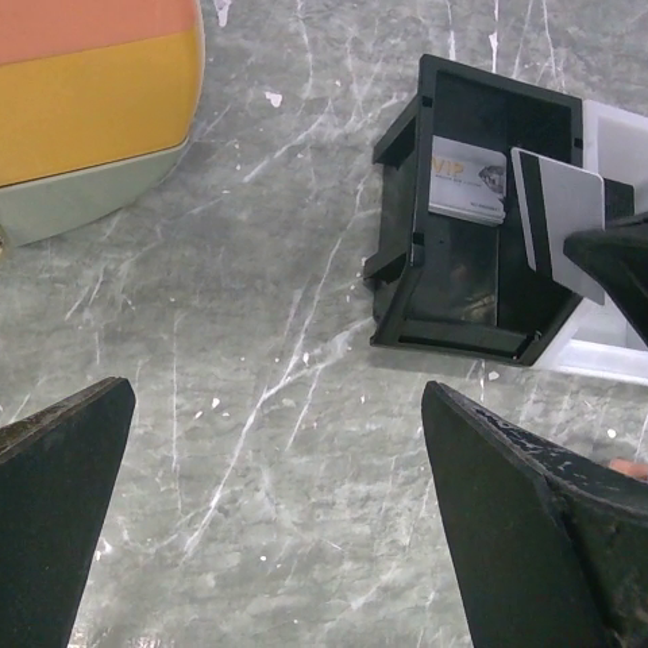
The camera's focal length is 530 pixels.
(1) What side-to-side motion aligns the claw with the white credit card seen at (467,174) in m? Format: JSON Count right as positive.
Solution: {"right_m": 0.12}
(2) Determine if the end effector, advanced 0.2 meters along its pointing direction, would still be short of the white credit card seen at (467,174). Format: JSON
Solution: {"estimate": true}
